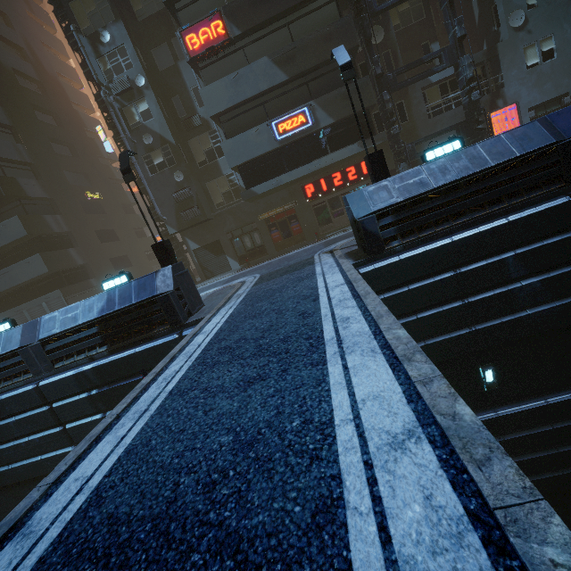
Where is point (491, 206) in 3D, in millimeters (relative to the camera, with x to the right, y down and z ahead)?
(5869, -2254, 8148)

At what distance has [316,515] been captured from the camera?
196 centimetres

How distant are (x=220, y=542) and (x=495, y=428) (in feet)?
35.1

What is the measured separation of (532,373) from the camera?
8.98m

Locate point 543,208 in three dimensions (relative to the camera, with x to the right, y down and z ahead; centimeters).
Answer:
(690, -206, 762)

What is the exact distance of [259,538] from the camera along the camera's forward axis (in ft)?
6.41

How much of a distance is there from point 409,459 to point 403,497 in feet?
0.98

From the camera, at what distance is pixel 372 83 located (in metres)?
16.8

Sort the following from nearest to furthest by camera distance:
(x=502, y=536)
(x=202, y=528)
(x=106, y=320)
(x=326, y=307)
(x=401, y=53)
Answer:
(x=502, y=536) < (x=202, y=528) < (x=326, y=307) < (x=106, y=320) < (x=401, y=53)

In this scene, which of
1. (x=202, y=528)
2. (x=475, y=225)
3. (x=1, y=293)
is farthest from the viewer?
(x=1, y=293)

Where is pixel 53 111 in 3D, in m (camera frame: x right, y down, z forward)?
(-22.85, -17.12, 28.17)

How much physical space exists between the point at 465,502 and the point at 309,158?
17656mm

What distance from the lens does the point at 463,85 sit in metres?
16.2

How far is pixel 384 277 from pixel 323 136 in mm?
11768

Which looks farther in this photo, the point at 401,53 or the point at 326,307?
the point at 401,53

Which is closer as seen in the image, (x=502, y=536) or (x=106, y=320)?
(x=502, y=536)

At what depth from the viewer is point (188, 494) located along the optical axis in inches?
101

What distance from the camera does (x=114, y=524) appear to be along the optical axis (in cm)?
255

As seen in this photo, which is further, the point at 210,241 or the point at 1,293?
the point at 1,293

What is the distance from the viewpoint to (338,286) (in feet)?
23.0

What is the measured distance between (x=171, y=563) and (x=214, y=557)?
347 mm

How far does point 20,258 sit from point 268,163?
22067mm

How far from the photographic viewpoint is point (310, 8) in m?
15.2
